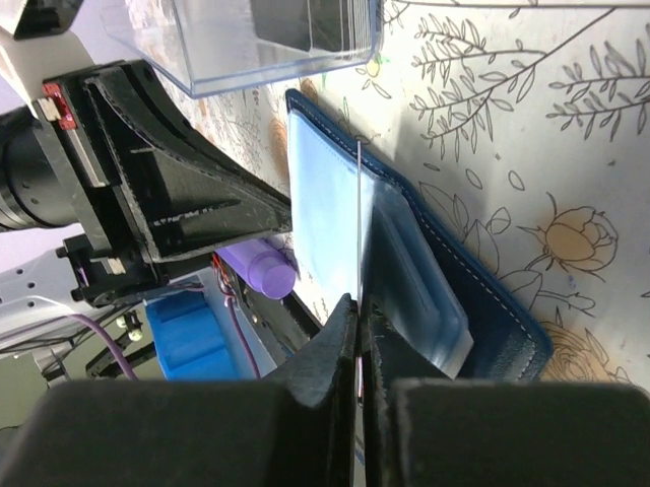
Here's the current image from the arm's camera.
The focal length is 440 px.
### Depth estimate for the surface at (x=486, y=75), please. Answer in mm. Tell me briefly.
Roughly 110 millimeters.

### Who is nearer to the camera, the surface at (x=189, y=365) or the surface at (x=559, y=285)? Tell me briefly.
The surface at (x=559, y=285) is closest.

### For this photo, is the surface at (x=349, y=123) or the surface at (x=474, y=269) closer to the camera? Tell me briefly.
The surface at (x=474, y=269), it seems.

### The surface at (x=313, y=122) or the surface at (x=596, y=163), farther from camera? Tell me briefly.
That's the surface at (x=313, y=122).

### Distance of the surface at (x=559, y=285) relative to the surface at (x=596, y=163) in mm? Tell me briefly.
It comes to 35 millimeters.

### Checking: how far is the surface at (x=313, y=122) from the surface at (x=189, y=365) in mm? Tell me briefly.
~690 millimeters

